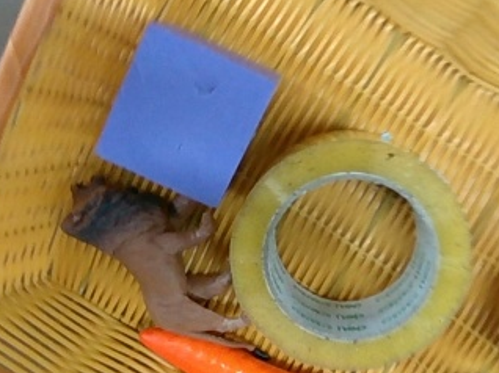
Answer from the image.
Is the width of the tape at 352,151 greater than 8 cm? (yes/no) Yes.
To sit in the horizontal centre of the image, should the tape at 352,151 move right or left? left
